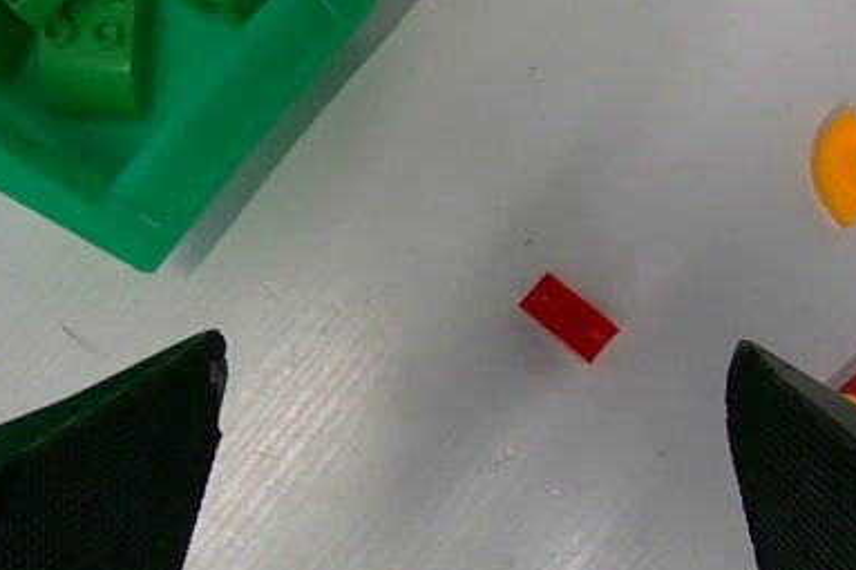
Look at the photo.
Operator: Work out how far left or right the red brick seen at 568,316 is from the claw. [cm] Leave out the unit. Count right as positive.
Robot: +2.6
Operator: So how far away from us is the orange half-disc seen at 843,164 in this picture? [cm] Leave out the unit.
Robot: 31.7
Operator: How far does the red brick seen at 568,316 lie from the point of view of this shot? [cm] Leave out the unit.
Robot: 30.1
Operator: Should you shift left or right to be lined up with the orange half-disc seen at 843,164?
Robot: right
